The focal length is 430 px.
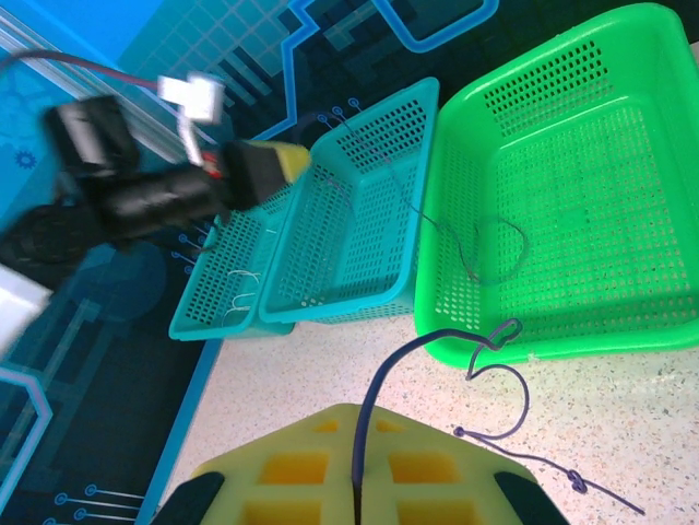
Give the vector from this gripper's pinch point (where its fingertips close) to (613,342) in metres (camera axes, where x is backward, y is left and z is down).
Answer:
(-0.202, -0.181, 0.018)

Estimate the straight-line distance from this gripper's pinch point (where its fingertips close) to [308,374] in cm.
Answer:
55.6

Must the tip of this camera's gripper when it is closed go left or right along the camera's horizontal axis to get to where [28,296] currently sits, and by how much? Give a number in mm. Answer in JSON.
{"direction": "left", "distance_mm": 256}

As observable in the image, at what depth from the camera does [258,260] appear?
34.87 inches

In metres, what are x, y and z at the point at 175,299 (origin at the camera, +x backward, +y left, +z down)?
(-0.872, 0.359, 0.066)

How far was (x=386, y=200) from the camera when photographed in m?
0.701

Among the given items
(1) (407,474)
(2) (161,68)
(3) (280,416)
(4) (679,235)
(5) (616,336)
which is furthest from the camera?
(2) (161,68)

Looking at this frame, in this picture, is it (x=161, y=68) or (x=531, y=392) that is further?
(x=161, y=68)

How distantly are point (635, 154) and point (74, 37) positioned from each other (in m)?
0.856

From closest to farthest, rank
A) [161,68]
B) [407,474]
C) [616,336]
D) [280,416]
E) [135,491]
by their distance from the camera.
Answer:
1. [407,474]
2. [616,336]
3. [280,416]
4. [161,68]
5. [135,491]

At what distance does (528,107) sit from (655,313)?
296 mm

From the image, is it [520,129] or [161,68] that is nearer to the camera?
[520,129]

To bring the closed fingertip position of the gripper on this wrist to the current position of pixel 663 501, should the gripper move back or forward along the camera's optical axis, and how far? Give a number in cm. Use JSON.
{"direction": "forward", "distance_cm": 21.9}

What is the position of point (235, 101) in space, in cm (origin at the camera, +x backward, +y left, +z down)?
(-74.9, 20.4, -29.1)

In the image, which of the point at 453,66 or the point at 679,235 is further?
the point at 453,66

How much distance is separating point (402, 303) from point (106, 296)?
586mm

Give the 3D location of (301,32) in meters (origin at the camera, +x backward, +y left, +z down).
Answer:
(-0.595, 0.069, -0.328)

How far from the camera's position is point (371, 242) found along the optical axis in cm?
67.3

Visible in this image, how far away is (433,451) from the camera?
71 mm

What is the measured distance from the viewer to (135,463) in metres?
0.779

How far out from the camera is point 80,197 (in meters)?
0.359

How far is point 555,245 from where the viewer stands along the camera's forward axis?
46.2 centimetres

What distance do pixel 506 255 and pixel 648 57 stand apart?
243mm

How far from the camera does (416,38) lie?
559 mm

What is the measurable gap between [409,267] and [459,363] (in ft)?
0.380

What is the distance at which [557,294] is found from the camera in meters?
0.435

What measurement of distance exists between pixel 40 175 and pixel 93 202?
487 mm
